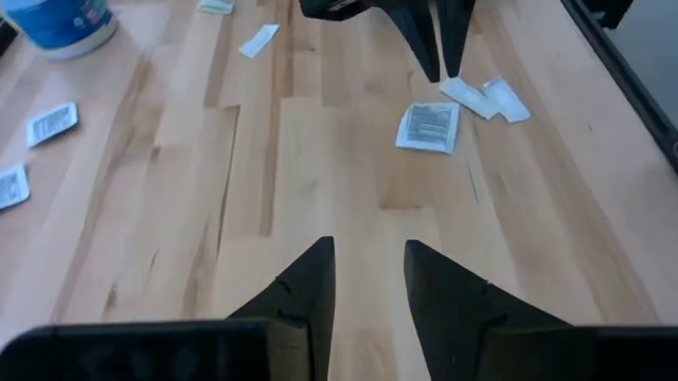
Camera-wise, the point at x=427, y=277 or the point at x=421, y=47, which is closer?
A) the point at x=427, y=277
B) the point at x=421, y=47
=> A)
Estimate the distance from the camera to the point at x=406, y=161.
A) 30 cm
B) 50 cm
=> A)
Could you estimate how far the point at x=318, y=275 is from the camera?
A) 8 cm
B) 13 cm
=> A)
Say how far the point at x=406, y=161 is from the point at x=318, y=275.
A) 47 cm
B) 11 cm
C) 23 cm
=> C)
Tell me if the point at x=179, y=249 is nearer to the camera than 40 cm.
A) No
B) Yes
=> B)
